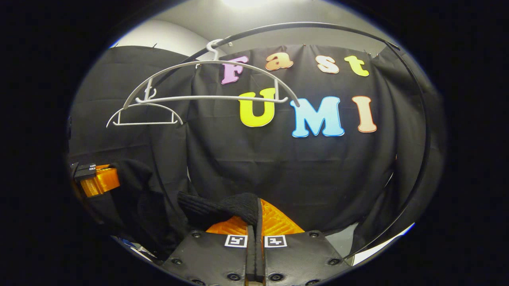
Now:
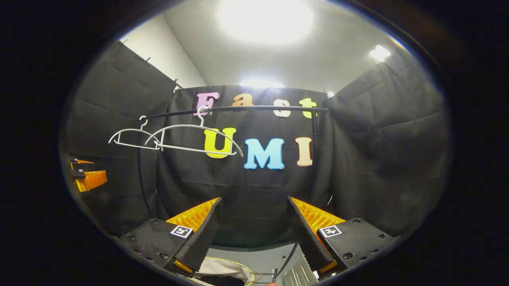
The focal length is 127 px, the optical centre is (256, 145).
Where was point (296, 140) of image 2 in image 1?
[354, 99]
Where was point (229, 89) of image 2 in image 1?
[259, 52]
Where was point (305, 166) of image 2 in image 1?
[369, 133]
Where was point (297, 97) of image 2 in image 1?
[340, 55]
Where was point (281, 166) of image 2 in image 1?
[341, 131]
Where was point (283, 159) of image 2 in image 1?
[342, 123]
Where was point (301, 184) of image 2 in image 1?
[363, 157]
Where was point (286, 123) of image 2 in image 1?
[336, 80]
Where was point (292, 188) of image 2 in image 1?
[353, 163]
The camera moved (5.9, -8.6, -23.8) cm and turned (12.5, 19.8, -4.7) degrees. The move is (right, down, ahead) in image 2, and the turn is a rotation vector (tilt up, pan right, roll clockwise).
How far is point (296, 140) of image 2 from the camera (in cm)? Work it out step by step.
Match in image 1: (354, 99)
Lens distortion: too large to triangulate
Depth by eye ≈ 111.7 cm
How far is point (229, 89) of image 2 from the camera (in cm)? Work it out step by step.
Match in image 1: (259, 52)
Lens distortion: too large to triangulate
Depth by eye ≈ 128.2 cm
